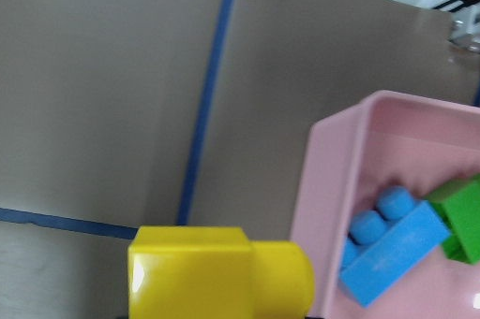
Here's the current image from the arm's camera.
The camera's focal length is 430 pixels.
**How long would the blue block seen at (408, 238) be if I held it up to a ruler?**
Roughly 3.9 inches at its longest.

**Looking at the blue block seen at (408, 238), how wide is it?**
roughly 2.3 inches

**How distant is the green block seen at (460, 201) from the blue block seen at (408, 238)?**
2.2 inches or so.

